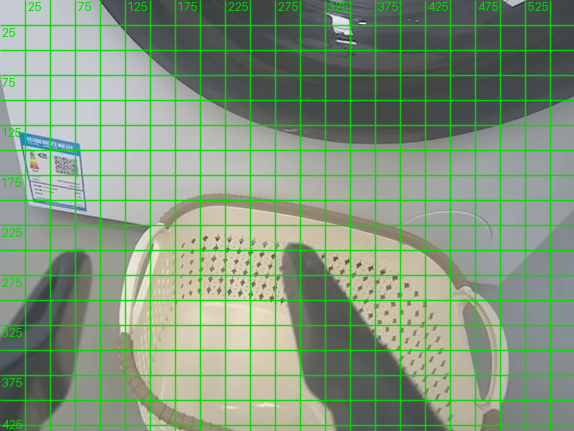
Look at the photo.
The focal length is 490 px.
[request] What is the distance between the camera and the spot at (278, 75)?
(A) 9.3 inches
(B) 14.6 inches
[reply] B
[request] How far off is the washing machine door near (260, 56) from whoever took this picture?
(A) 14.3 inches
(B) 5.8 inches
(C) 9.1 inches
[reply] A
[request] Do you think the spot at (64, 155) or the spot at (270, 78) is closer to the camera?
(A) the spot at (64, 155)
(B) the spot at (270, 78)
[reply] B
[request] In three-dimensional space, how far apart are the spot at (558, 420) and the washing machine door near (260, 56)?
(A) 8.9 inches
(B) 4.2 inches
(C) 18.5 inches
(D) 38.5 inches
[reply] C
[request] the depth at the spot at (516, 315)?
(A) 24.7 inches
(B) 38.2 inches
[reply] A
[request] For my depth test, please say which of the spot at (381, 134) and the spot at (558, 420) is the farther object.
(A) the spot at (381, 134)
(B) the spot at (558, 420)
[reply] B
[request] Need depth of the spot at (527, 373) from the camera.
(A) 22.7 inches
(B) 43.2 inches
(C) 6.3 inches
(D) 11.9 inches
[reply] A
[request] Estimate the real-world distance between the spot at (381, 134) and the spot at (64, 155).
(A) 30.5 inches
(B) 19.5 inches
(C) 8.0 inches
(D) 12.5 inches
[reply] D
